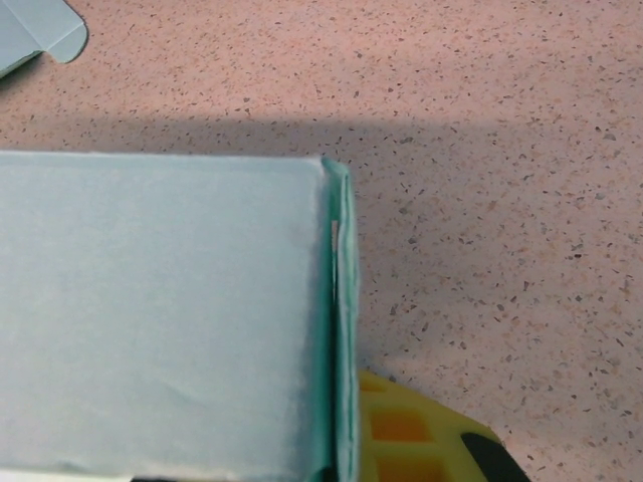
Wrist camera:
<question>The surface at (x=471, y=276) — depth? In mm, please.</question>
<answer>185 mm</answer>
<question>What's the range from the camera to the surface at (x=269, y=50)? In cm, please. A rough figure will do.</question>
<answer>27 cm</answer>
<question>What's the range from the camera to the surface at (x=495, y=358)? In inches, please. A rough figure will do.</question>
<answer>7 in</answer>
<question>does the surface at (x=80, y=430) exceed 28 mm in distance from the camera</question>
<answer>yes</answer>
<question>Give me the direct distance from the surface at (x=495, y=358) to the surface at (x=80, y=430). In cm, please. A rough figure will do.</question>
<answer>16 cm</answer>
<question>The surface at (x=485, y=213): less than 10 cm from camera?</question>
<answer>no</answer>
